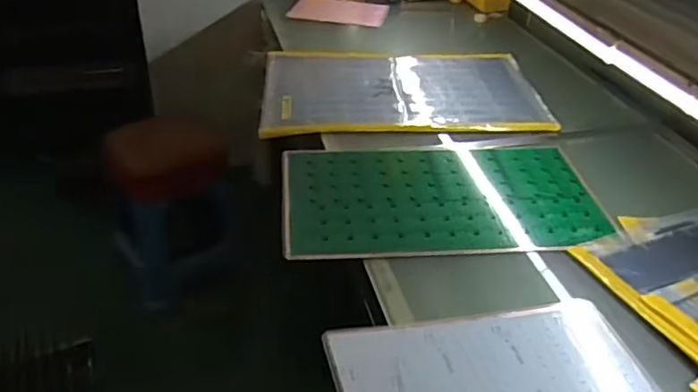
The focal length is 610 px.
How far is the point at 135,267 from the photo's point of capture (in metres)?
1.763

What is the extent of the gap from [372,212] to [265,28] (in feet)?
3.412

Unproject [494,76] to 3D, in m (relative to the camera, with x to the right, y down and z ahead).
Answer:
(0.341, -0.280, 1.420)

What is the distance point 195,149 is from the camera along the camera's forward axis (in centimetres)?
176.2

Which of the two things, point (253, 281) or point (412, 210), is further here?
point (253, 281)

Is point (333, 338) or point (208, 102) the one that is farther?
point (208, 102)

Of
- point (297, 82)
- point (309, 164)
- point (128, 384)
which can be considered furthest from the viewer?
point (128, 384)

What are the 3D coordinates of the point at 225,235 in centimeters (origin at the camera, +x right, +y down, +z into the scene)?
(-35.9, 11.6, 176.8)

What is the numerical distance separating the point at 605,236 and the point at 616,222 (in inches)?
2.01

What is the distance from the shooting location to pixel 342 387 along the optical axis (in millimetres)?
744

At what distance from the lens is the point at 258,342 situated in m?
1.737

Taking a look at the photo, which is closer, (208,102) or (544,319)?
(544,319)

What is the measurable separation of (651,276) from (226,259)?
1165 millimetres

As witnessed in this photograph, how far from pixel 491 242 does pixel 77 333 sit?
3.477 feet

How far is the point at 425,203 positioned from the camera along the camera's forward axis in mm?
1083

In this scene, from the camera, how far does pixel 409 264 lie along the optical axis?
3.254 ft

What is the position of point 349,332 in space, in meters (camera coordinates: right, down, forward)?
(0.001, 0.182, 0.810)

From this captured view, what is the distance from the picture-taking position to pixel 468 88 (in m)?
1.407

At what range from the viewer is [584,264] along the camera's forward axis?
3.304ft

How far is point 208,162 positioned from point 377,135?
622 mm

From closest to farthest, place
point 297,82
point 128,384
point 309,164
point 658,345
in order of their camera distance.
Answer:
point 658,345 < point 309,164 < point 297,82 < point 128,384

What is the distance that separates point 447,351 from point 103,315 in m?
1.249

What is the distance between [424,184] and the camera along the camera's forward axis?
1128mm
